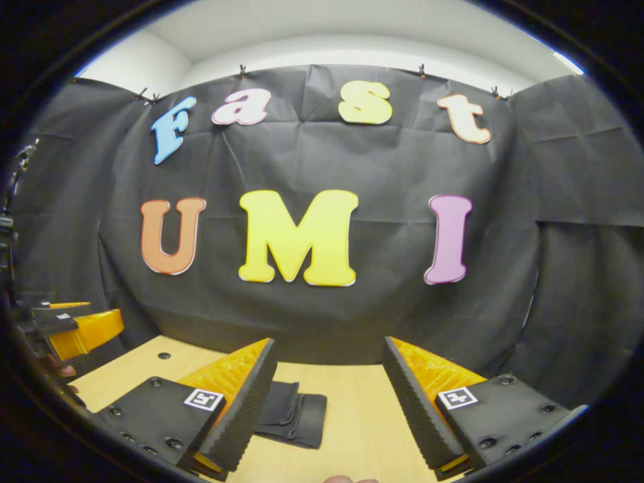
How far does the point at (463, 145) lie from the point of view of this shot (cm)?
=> 63 centimetres
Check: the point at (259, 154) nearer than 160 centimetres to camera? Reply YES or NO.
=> YES
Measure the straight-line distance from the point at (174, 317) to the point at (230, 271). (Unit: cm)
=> 37 centimetres
